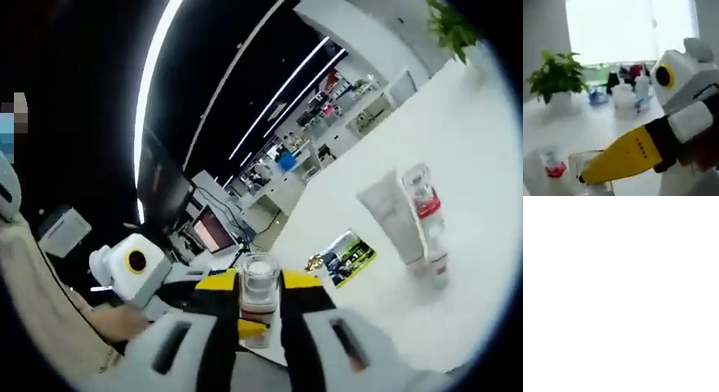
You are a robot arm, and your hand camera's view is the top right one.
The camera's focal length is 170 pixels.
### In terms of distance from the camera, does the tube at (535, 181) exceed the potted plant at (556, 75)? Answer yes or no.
no

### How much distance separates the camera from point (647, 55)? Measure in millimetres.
The depth is 2235 mm.

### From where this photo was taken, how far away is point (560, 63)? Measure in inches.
Close to 38.0 in.

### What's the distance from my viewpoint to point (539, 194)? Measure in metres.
Looks like 0.223 m.

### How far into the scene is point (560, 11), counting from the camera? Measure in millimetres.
I'd estimate 2219 mm.

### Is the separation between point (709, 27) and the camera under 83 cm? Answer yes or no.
no

